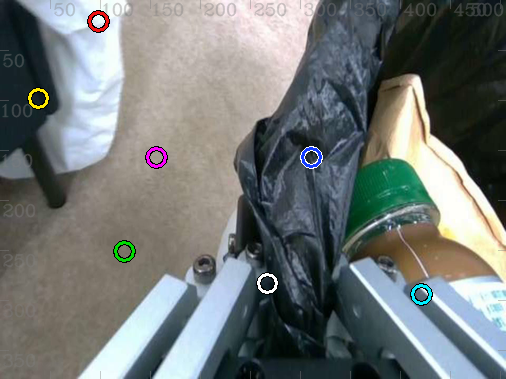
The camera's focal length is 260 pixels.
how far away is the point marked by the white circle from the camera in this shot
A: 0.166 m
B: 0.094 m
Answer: B
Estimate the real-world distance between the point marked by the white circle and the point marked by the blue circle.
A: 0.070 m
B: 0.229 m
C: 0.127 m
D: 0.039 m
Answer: D
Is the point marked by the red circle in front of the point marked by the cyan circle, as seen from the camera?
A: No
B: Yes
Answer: A
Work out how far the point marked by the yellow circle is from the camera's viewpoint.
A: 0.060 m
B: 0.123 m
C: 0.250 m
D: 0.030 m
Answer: C
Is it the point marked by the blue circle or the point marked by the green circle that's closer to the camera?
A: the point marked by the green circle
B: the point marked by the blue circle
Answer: B
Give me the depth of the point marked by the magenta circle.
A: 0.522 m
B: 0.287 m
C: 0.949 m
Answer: A
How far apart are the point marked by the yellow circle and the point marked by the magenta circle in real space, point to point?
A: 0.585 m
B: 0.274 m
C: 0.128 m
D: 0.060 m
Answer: B
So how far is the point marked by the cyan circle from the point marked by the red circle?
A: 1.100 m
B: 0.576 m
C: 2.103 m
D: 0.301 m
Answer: D
